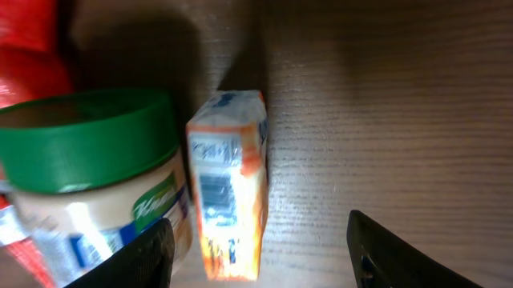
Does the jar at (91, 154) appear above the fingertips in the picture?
Yes.
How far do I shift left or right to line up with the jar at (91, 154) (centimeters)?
My estimate is 5.5 cm to the left.
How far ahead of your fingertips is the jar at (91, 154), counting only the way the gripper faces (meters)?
The jar at (91, 154): 0.005 m.
